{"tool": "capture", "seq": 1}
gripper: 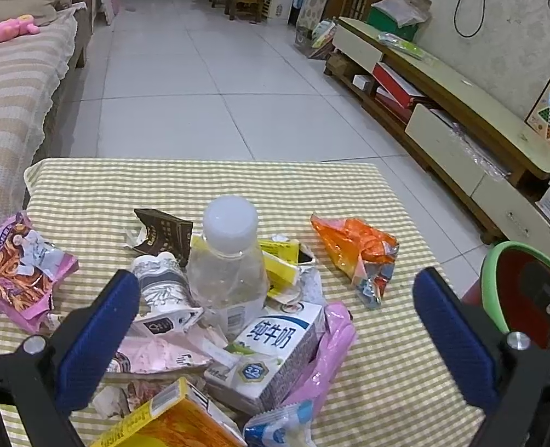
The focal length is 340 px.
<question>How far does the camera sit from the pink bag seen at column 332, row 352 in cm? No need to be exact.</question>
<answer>27</answer>
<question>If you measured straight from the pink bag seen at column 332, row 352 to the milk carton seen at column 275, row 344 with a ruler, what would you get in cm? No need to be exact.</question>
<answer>5</answer>
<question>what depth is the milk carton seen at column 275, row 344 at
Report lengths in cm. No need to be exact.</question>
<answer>26</answer>
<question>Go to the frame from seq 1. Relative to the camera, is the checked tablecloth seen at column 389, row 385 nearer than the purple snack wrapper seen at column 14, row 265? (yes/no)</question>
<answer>no</answer>
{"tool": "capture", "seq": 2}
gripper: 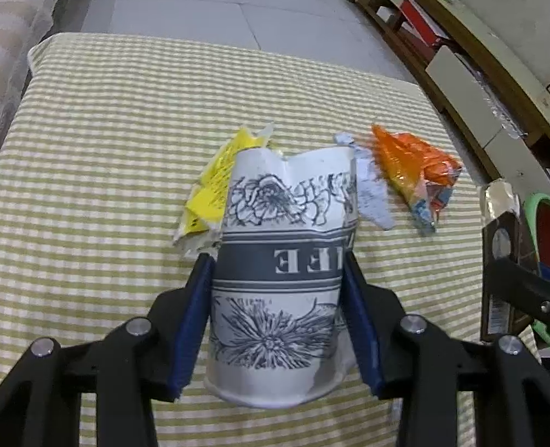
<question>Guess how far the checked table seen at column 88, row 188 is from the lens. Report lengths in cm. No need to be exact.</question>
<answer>23</answer>
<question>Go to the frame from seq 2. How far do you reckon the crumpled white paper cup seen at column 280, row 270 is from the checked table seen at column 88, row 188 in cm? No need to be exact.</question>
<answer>20</answer>
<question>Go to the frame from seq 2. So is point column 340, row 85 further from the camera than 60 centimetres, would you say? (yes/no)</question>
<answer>no</answer>
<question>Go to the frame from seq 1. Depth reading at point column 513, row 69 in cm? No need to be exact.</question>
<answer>122</answer>
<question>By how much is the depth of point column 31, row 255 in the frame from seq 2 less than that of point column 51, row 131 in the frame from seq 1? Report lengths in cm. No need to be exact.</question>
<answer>54</answer>
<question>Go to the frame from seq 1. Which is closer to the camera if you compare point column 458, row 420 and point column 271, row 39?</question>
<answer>point column 458, row 420</answer>
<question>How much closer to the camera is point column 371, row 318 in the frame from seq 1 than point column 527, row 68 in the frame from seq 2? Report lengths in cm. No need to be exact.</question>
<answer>78</answer>
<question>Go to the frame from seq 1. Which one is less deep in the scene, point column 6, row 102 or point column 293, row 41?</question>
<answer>point column 6, row 102</answer>
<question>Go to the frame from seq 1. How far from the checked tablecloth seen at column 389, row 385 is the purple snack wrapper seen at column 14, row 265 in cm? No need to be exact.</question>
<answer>38</answer>
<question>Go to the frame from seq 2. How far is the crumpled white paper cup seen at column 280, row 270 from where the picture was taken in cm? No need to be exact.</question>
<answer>10</answer>
